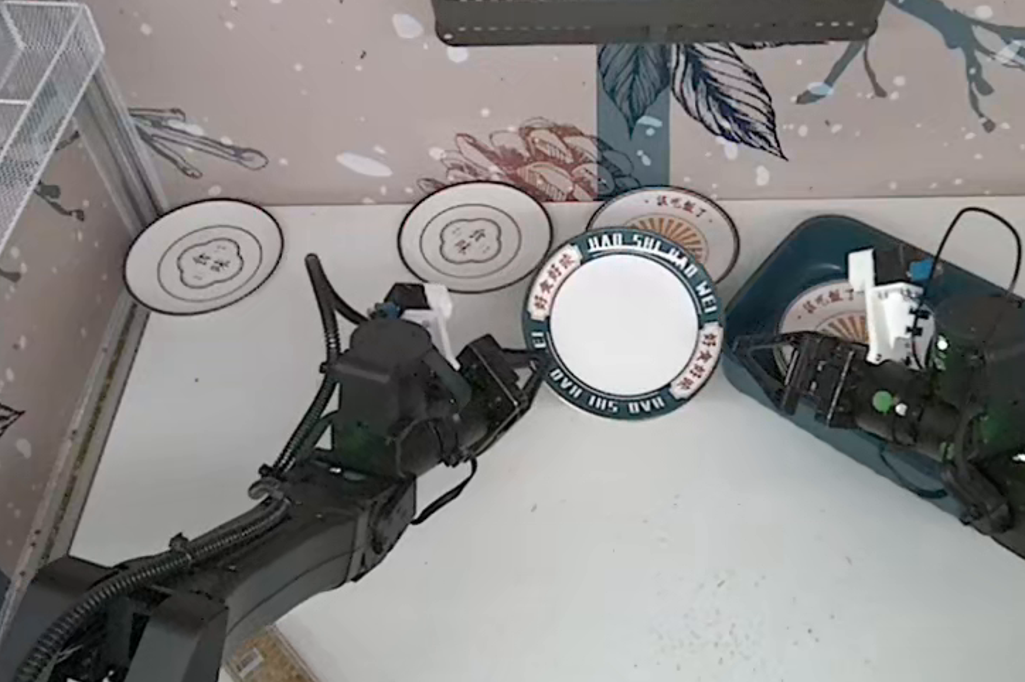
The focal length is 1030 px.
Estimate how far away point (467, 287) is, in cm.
114.5
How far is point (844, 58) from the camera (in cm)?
112.7
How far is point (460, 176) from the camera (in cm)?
123.0
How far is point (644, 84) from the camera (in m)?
1.150
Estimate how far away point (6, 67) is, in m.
0.920
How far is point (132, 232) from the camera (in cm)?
121.0
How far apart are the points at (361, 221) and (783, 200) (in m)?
0.504
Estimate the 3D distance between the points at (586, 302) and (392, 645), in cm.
34.2
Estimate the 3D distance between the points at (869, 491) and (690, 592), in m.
0.204
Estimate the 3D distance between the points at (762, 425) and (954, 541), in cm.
20.8
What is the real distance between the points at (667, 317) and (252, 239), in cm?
54.9
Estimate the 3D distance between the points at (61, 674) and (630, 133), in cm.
85.1
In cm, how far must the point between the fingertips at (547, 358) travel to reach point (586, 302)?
6.6
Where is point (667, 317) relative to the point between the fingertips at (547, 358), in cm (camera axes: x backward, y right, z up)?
-2.8, 10.6, 3.5
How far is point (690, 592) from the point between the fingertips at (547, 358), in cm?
25.0
